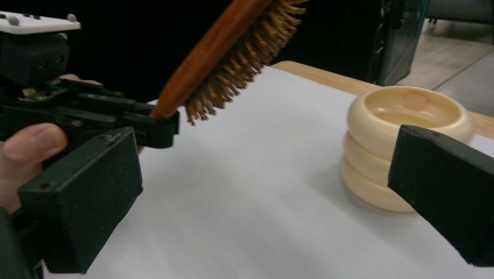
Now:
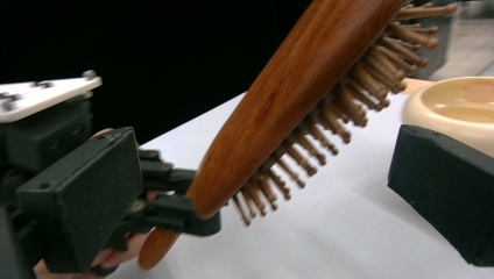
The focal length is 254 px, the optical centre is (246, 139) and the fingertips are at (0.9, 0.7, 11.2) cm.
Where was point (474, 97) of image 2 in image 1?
[411, 105]
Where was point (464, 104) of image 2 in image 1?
[401, 110]
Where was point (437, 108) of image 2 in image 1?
[378, 112]
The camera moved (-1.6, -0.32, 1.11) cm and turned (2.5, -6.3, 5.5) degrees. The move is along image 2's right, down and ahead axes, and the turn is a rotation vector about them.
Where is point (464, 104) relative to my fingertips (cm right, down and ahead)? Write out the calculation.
Same point in image 1: (401, 110)
Lens distortion: small
With the camera's turn undone = (401, 110) rotated by (-2.5, 6.3, -5.5) degrees = (438, 102)
Parallax in x = 438 - 464 = -26 px
Pixels from centre = 438 - 246 = 192 px
Depth = (focal length · move right - pixels from centre · move ahead) / parallax = (254 · (-1.6) - 192 · 1.11) / (-26) = (-406.4 - 213.12) / (-26) = -619.52 / (-26) = 23.8 cm
Right of the camera ≈ 20.6 cm
Down from the camera ≈ -3.3 cm
From the fingertips = (right, down, depth) - fingertips = (20.6, -3.3, 23.8) - (0.9, 0.7, 11.2) = (19.7, -4.0, 12.6) cm
Would closing now pinch that exact spot? no
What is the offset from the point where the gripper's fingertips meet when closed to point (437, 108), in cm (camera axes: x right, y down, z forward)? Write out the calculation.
Same point in image 1: (378, 112)
Lens distortion: small
With the camera's turn undone = (378, 112) rotated by (-2.5, 6.3, -5.5) degrees = (412, 107)
Parallax in x = 412 - 437 = -25 px
Pixels from centre = 412 - 246 = 166 px
Depth = (focal length · move right - pixels from centre · move ahead) / parallax = (254 · (-1.6) - 166 · 1.11) / (-25) = (-406.4 - 184.26) / (-25) = -590.66 / (-25) = 23.6 cm
Right of the camera ≈ 17.9 cm
Down from the camera ≈ -2.9 cm
From the fingertips = (right, down, depth) - fingertips = (17.9, -2.9, 23.6) - (0.9, 0.7, 11.2) = (17.0, -3.6, 12.4) cm
Would closing now pinch that exact spot? no
